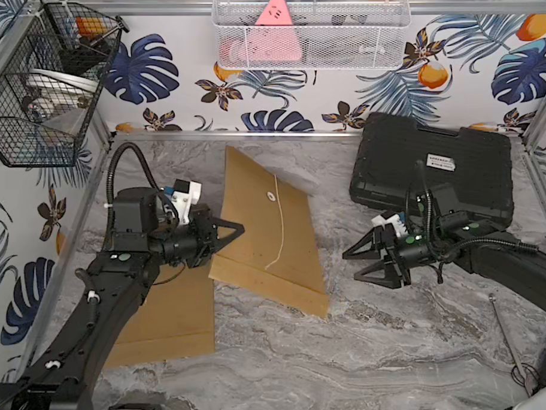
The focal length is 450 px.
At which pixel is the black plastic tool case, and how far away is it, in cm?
(465, 171), 106.8 cm
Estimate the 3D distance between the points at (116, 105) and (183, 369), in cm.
72.9
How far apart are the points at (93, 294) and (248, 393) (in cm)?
42.3
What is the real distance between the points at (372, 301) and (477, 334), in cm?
21.5
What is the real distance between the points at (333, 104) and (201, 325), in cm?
66.2
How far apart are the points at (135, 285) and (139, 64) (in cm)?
69.4
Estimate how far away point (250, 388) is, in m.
0.833
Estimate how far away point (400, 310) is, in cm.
92.8
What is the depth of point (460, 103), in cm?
121.1
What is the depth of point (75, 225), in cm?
111.8
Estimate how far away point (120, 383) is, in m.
0.839
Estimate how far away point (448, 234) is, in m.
0.686
